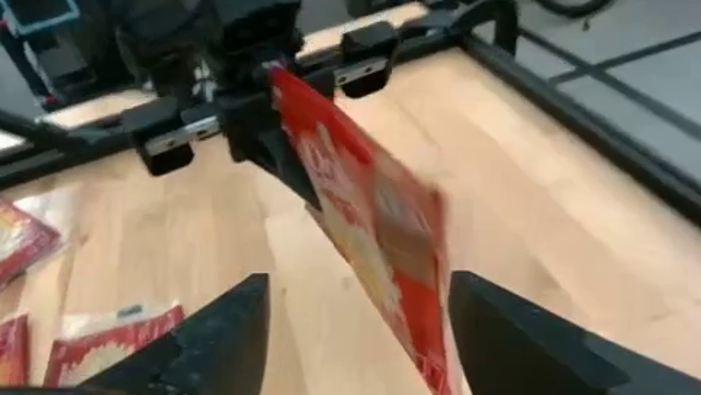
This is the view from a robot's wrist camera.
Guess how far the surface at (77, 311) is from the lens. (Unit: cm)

37.9cm

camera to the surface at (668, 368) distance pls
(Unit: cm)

6.6cm

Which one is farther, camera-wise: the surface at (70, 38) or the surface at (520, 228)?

The surface at (70, 38)

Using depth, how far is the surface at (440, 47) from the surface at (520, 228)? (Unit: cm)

32.6cm

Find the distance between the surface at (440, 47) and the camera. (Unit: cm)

62.0cm

